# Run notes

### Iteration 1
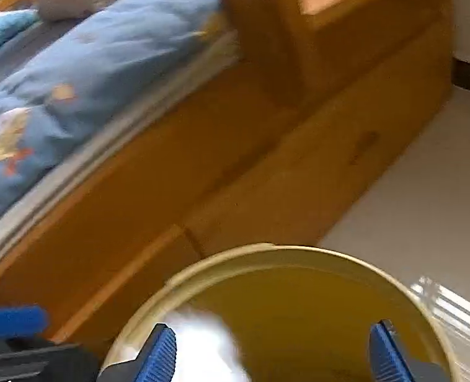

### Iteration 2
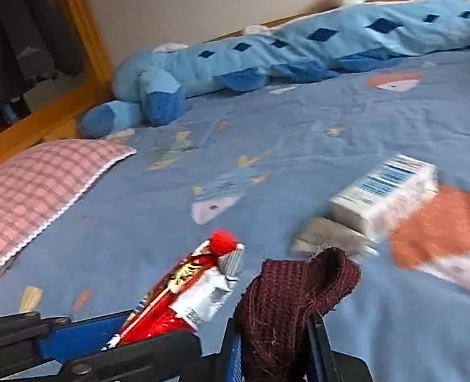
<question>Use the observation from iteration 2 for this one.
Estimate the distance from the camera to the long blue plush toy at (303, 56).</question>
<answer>103.2 cm</answer>
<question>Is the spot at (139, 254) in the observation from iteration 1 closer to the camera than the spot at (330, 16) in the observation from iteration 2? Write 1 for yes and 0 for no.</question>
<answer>1</answer>
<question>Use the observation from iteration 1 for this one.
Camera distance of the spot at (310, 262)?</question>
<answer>30.6 cm</answer>
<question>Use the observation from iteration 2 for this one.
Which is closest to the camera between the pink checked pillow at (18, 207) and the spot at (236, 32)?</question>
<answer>The pink checked pillow at (18, 207)</answer>
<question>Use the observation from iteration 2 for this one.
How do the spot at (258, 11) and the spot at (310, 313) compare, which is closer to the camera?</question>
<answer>The spot at (310, 313)</answer>
